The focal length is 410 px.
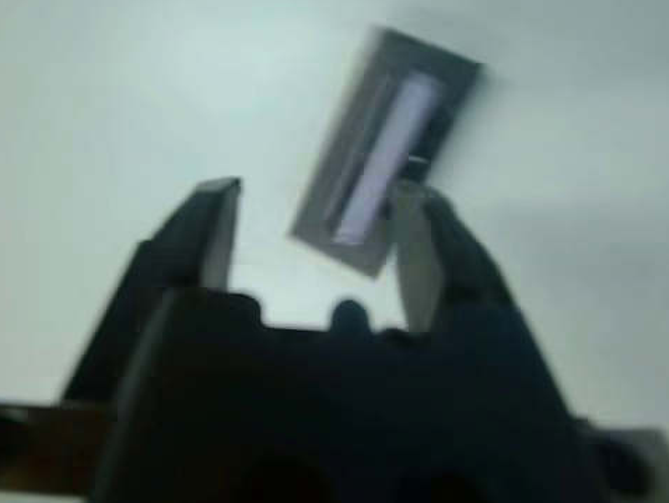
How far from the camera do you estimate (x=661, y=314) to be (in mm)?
207

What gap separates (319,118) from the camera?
0.233 m

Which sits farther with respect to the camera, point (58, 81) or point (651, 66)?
point (58, 81)

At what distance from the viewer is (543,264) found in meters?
0.214

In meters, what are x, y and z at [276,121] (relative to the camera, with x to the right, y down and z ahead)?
(-0.035, -0.078, 0.242)

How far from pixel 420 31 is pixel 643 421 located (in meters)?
0.234

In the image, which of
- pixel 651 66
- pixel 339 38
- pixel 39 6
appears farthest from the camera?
pixel 39 6

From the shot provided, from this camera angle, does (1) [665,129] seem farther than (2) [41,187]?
No

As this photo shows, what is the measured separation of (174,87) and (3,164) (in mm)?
170

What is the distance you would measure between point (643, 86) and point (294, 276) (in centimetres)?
20.3

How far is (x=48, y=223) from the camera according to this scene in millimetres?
310

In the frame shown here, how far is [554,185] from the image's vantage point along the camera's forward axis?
0.667 ft

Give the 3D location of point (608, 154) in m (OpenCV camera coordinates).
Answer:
(0.128, -0.045, 0.194)

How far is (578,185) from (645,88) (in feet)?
0.162

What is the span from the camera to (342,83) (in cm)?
22.5

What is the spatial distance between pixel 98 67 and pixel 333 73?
0.167 meters

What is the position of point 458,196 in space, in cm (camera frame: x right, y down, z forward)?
(6.5, -2.9, 21.6)

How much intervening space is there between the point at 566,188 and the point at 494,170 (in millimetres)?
34

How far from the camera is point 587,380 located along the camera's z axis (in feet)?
0.743

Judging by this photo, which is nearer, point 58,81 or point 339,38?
point 339,38

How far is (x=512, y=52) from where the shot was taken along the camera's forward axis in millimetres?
194

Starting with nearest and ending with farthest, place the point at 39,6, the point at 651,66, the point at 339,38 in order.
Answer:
the point at 651,66
the point at 339,38
the point at 39,6

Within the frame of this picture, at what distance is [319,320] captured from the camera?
0.875 ft
